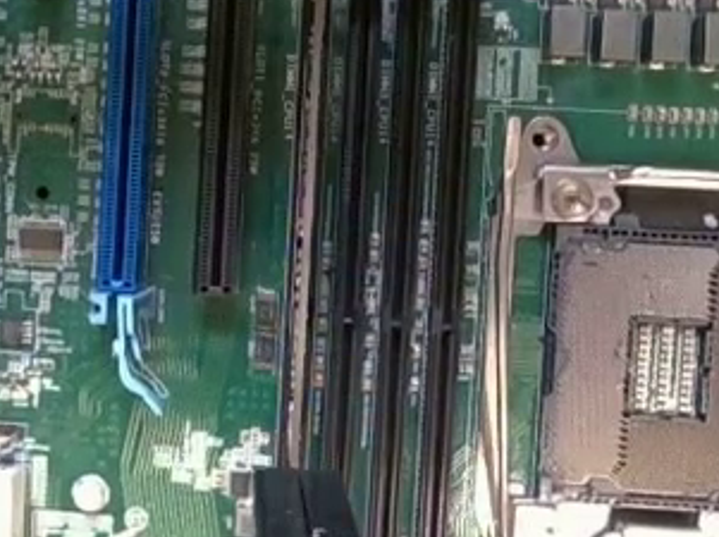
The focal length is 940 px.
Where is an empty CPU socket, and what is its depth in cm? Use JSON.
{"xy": [670, 344], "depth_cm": 19.8}
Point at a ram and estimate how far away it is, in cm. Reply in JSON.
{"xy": [304, 223], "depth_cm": 20.1}
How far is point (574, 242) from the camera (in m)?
0.197
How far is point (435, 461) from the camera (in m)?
0.200
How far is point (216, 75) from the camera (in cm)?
20.0
